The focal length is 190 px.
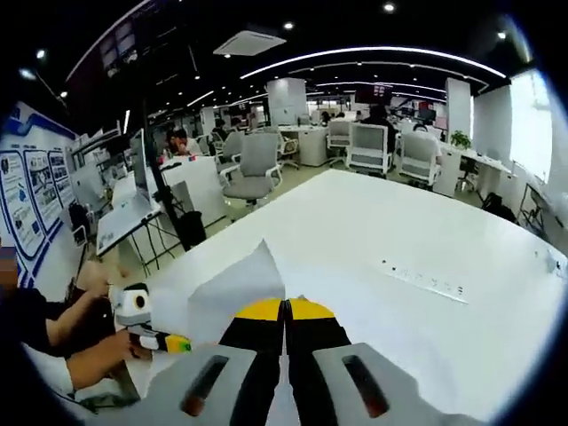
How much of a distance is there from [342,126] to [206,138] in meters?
2.79

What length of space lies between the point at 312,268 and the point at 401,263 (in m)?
0.23

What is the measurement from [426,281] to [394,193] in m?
0.49

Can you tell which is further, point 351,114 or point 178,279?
point 351,114

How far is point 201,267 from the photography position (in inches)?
17.86

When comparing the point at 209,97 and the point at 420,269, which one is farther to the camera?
the point at 209,97

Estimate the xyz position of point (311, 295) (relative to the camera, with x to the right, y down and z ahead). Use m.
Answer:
(0.057, 0.166, 0.356)

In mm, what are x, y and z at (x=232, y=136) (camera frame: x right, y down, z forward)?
(-834, -1266, 2716)

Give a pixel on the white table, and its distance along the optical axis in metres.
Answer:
(417, 223), 0.509 metres

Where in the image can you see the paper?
[240, 282]

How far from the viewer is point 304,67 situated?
4.26m

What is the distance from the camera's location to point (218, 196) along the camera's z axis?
2.05m

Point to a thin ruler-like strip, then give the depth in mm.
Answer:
(424, 280), 324 mm

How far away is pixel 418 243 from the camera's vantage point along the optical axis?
430mm

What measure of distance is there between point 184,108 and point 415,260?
640.7 cm

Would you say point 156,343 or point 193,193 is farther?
point 193,193

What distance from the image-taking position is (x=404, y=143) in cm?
172.9

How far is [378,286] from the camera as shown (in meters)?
0.34

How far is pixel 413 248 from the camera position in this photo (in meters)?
0.42

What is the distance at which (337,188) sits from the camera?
792 millimetres
